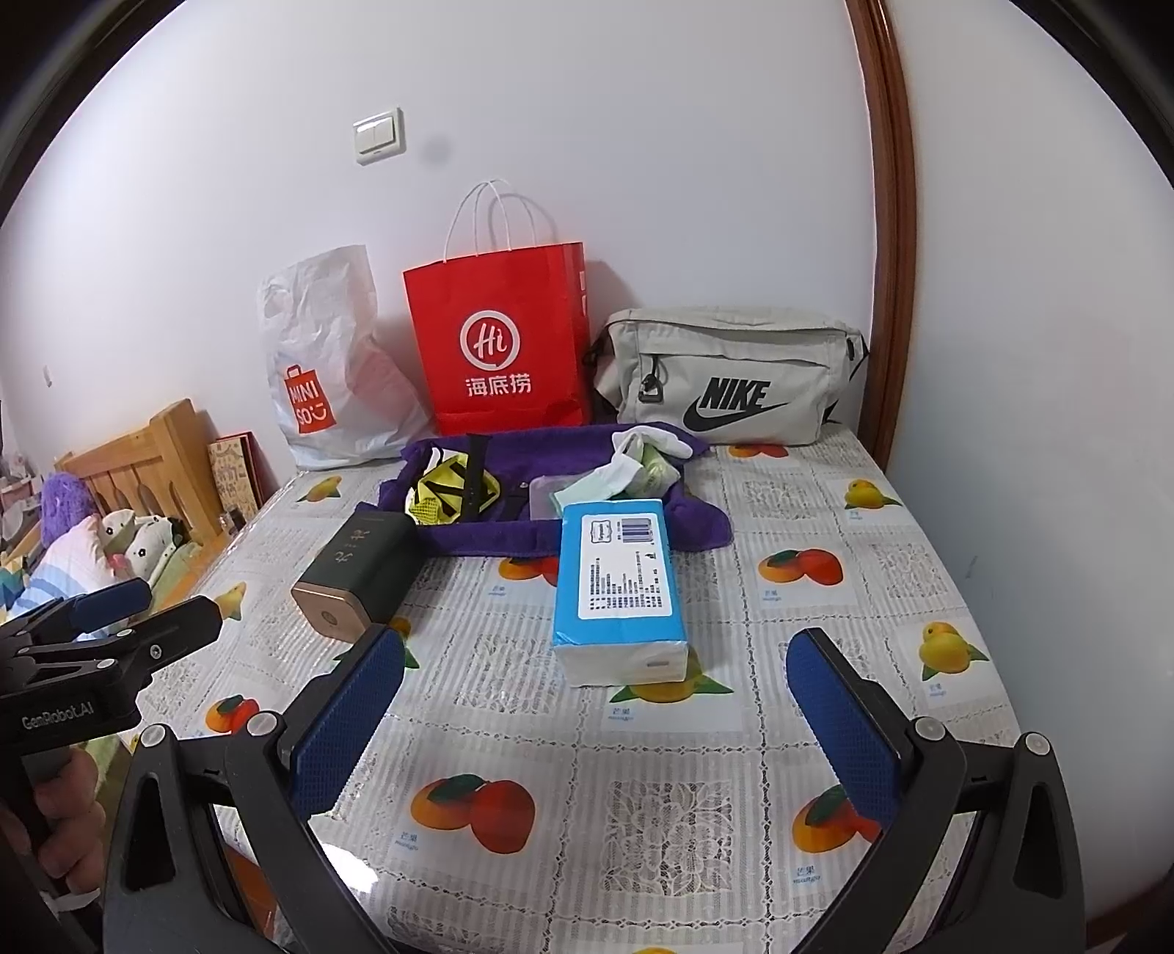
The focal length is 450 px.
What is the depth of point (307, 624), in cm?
37.2
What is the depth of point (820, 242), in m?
0.563
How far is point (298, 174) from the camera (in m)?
0.510
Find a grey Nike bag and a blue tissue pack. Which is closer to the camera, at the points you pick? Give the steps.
Grey Nike bag: at (731, 376), depth ~ 54.9 cm
Blue tissue pack: at (617, 607), depth ~ 30.4 cm
Compare the depths: 30.4 < 54.9
Answer: blue tissue pack
